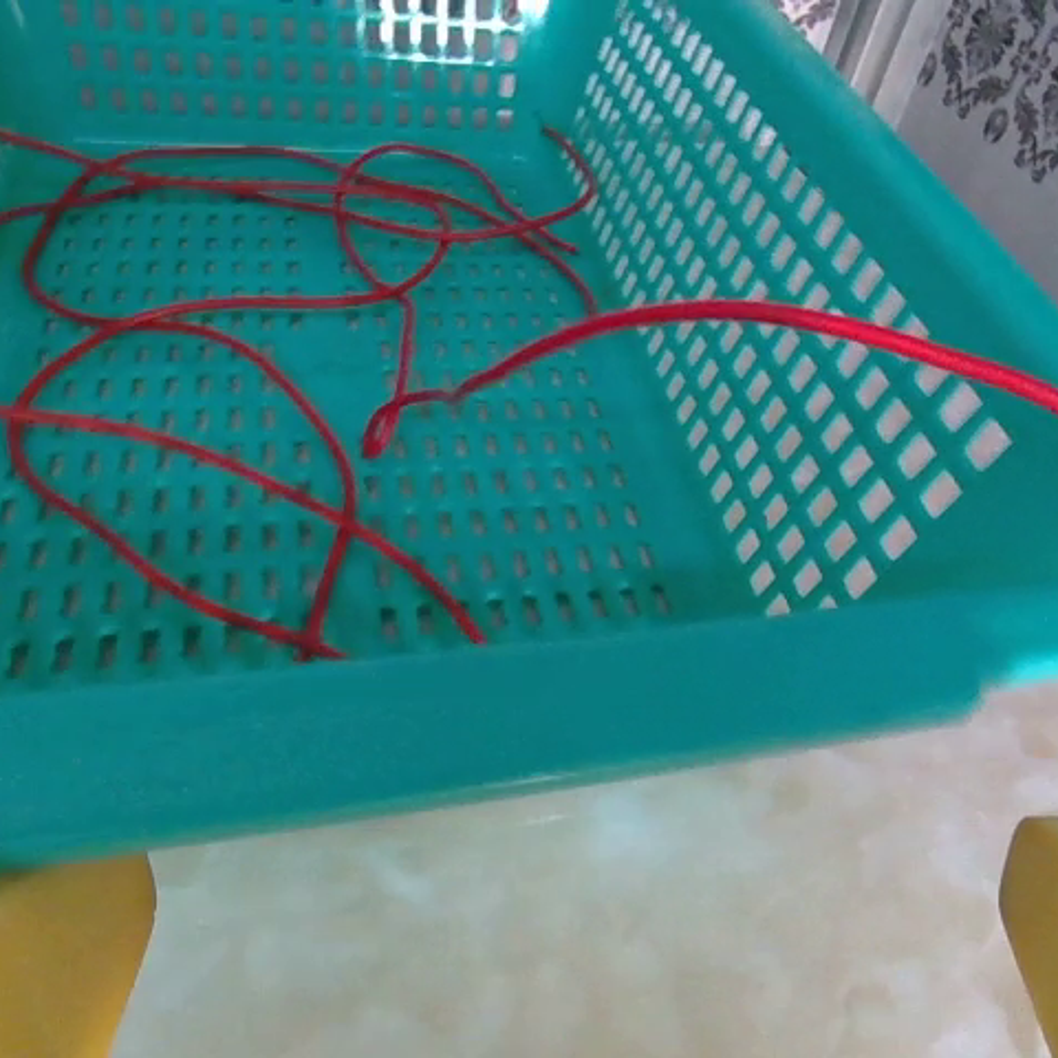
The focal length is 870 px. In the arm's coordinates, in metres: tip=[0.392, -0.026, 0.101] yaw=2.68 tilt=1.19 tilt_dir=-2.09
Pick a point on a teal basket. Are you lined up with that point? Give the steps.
Teal basket: at (724, 541)
Going straight down, the gripper lands at: (505, 1054)
Gap right in the image ≈ 0.050 m
Gap up in the image ≈ 0.119 m
Image right, in the arm's axes = (cos(yaw), sin(yaw)) = (cos(2.68), sin(2.68)) = (-0.895, 0.445)
Image up, in the arm's axes = (-sin(yaw), cos(yaw)) = (-0.445, -0.895)
Move = gap right × image right + gap up × image up = 0.050 × (-0.895, 0.445) + 0.119 × (-0.445, -0.895) = (-0.098, -0.084) m
New position = tip + move = (0.392, -0.026) + (-0.098, -0.084) = (0.294, -0.110) m
Distance to move = √((-0.098)² + (-0.084)²) = 0.129 m
Lined up (within 0.02 m)? 0.129 ≥ 0.02, so no
